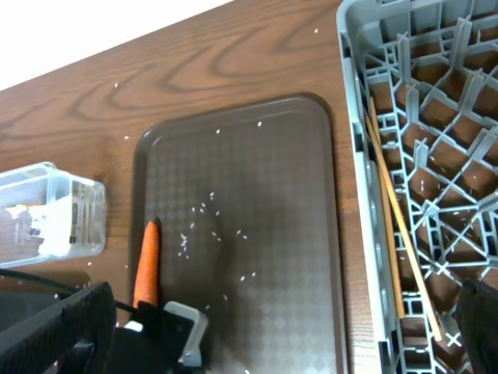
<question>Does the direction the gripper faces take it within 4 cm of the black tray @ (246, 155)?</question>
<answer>no</answer>
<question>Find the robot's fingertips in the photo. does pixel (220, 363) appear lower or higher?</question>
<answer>lower</answer>
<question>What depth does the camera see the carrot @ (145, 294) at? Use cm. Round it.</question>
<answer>44</answer>
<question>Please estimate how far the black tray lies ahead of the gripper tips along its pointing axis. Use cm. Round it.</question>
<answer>36</answer>
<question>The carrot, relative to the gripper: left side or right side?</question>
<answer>left</answer>
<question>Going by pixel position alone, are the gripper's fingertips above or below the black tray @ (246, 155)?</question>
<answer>below</answer>
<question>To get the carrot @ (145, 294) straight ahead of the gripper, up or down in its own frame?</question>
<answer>down</answer>
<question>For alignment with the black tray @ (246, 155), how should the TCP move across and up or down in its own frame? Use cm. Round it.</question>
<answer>6 to the left and 8 down</answer>
